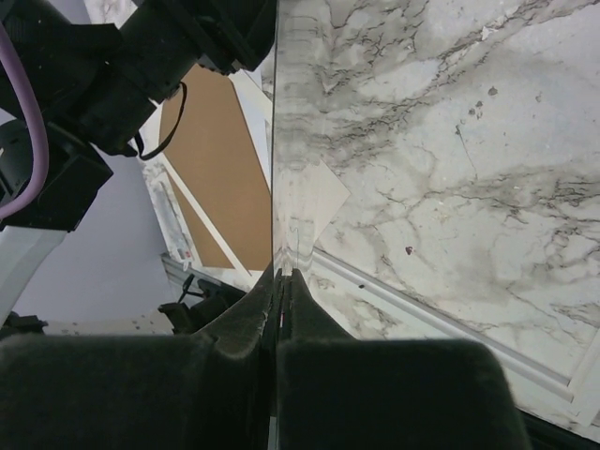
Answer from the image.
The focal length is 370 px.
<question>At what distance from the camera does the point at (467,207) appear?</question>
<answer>about 29.2cm</answer>
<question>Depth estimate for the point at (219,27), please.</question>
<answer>about 27.1cm</answer>
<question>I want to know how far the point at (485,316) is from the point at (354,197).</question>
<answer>about 16.2cm</answer>
